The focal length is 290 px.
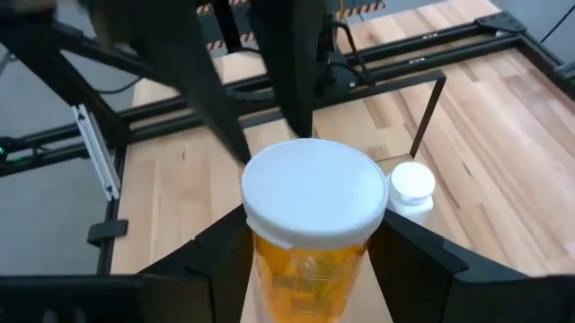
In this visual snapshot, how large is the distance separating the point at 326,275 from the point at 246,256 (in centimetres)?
2.5

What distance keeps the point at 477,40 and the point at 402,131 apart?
0.825 ft

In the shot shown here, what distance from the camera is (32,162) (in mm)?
531

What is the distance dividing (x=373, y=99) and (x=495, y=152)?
7.75 inches

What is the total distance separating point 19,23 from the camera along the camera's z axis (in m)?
0.336

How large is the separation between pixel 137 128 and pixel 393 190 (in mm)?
452

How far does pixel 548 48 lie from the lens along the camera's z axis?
1.570ft

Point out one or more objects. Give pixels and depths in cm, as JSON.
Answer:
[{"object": "white-capped orange bottle", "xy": [311, 235], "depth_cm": 7.5}]

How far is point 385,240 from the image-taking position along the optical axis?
88 mm

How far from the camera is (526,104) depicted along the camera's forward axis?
450mm

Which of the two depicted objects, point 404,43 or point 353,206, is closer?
point 353,206

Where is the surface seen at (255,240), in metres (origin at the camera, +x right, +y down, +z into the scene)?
(-0.009, 0.023, 0.090)

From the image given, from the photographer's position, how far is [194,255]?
6.6 centimetres

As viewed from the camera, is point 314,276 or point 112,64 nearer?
point 314,276

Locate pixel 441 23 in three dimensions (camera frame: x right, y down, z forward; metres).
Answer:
(0.312, -0.283, 0.580)

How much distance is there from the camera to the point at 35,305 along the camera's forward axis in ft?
0.118

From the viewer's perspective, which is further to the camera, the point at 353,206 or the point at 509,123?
the point at 509,123

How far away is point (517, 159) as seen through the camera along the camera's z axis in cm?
40.4
